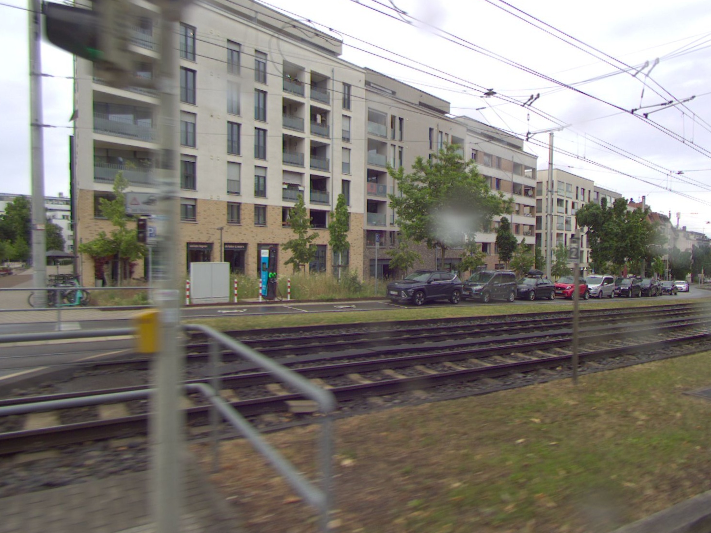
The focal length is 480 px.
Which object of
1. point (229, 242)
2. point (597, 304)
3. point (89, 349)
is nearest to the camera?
point (89, 349)

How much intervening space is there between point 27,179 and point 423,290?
16.1 m

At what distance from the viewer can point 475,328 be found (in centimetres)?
1144

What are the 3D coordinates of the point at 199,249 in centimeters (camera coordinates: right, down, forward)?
(-1182, -123, 3649)

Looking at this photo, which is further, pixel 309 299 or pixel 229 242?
pixel 229 242

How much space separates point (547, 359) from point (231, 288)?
1541 cm

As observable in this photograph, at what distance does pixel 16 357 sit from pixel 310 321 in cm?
593

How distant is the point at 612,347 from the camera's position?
29.5 ft

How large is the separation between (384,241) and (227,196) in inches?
722

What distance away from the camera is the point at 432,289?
74.9 ft

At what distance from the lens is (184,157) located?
33606 mm

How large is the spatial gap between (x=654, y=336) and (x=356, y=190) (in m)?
35.7

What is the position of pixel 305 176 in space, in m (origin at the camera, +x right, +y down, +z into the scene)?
(-4.26, -7.42, 41.16)

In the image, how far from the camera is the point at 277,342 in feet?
33.7

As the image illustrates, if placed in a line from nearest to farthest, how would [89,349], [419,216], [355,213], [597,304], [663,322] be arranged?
[89,349]
[663,322]
[597,304]
[419,216]
[355,213]

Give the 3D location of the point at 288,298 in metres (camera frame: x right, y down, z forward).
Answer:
(-2.96, 1.36, 21.01)

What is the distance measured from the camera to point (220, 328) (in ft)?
35.0

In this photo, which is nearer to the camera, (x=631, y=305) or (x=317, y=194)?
(x=631, y=305)

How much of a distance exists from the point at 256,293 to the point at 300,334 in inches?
475

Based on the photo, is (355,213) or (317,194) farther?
(355,213)

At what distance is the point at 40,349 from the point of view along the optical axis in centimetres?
859

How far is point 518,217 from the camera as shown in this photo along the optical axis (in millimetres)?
71163

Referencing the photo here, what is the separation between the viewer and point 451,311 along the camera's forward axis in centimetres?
1495
